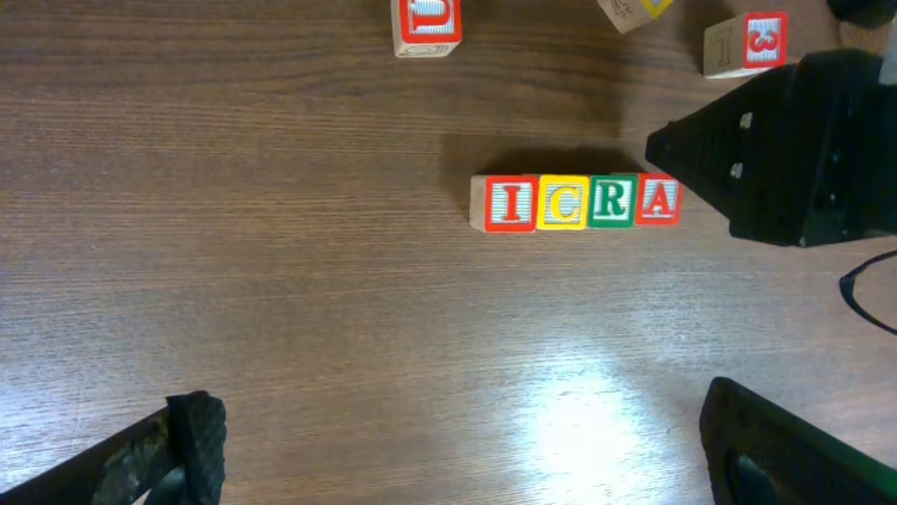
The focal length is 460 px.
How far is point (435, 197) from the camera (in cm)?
26.6
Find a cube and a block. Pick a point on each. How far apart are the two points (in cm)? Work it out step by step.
Cube: at (502, 194), depth ≈ 24.4 cm
Block: at (440, 23), depth ≈ 22.0 cm
Gap in the image plane ≈ 8.6 cm
Depth gap = 24.4 − 22.0 = 2.4 cm
Total distance = √(gap in the image plane² + depth gap²) = √(8.6² + 2.4²) = 8.9 cm
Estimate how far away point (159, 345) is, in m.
0.248
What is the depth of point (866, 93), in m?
0.156
